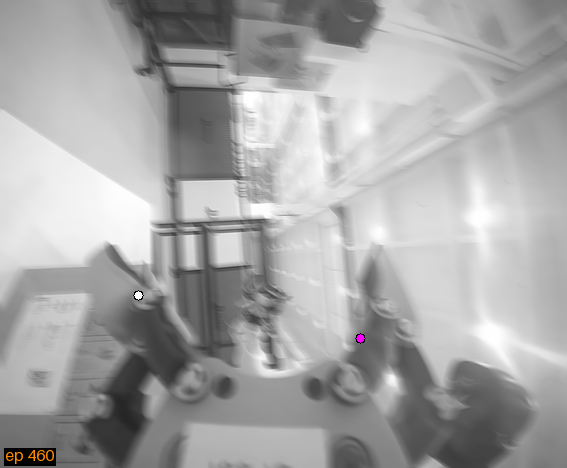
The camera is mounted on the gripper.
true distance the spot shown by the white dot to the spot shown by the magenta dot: 8.3 cm
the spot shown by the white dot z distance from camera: 7.8 cm
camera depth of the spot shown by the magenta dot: 7.3 cm
